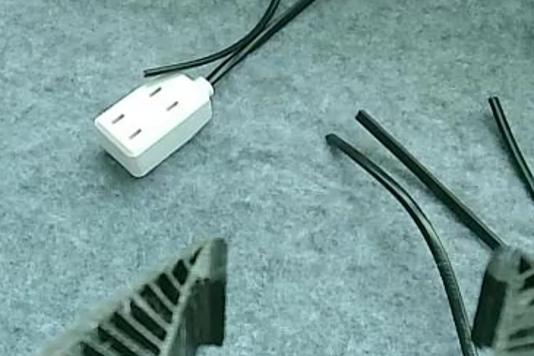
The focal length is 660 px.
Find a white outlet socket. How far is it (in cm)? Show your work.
Location: (155, 122)
Edge pixels: (110, 155), (205, 79)
Span in the image = √((205 − 110)² + (155 − 79)²) = 122 px
Real span ≈ 5.6 cm
Depth = focal length × real span ÷ span in the image = 660 × 5.6 ÷ 122 = 30.3 cm
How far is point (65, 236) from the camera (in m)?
0.291
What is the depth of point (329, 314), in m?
0.266
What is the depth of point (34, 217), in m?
0.297
